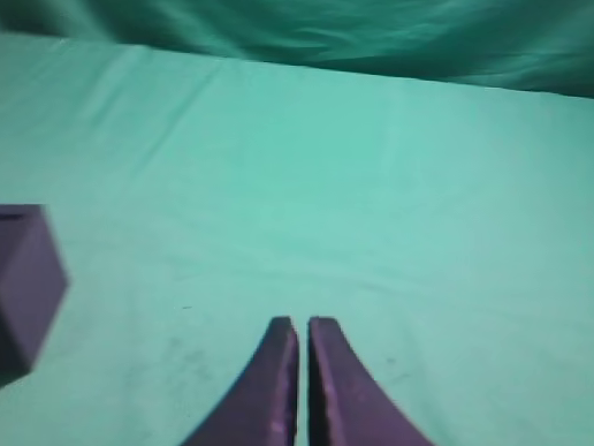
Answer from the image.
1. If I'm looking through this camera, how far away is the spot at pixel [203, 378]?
37.2 cm
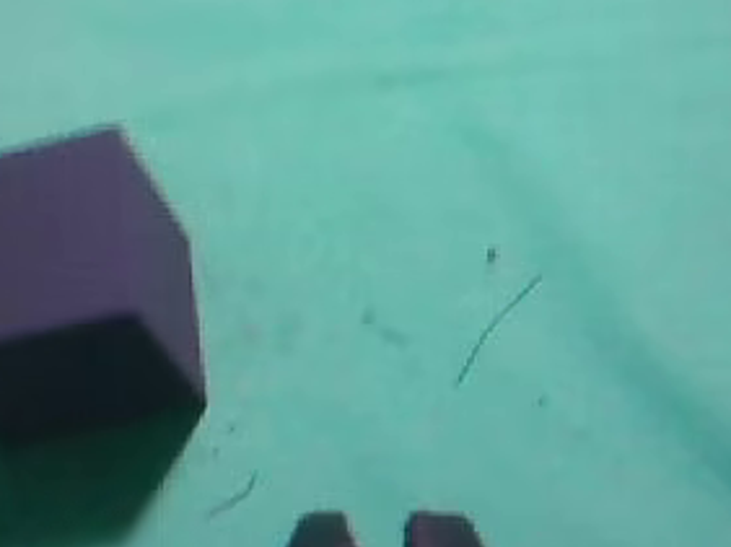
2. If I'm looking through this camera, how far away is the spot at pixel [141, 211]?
29.9 cm
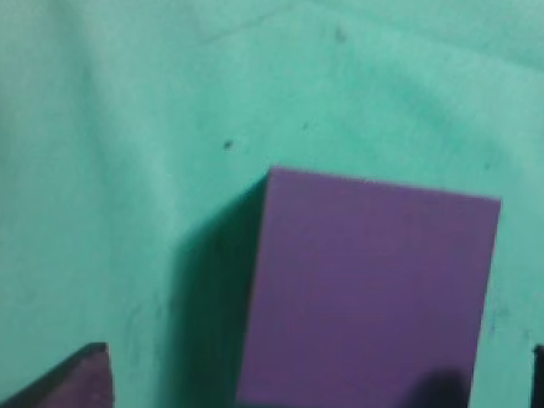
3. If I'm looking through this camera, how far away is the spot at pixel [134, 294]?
19.5 cm
